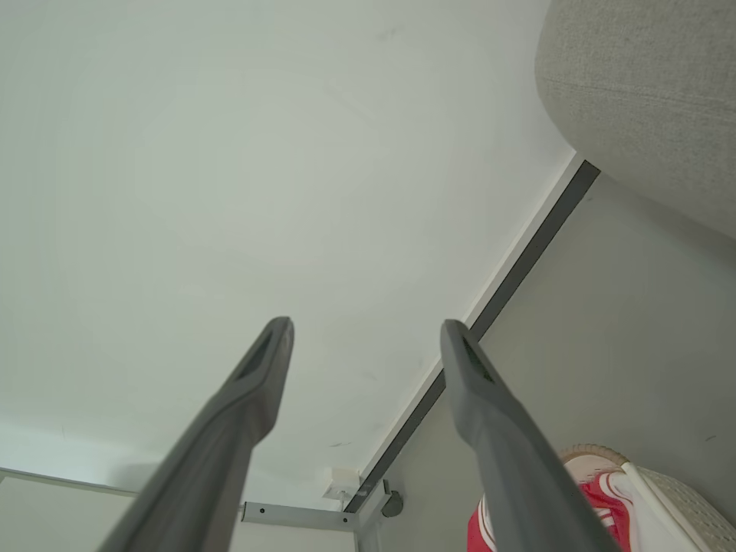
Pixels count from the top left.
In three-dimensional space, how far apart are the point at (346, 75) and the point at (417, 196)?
roughly 218 mm
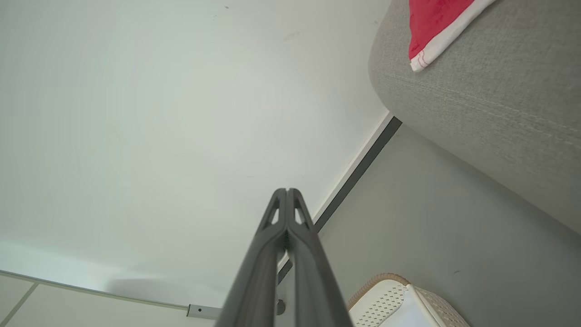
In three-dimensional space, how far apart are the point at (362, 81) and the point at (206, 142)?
roughly 487 mm
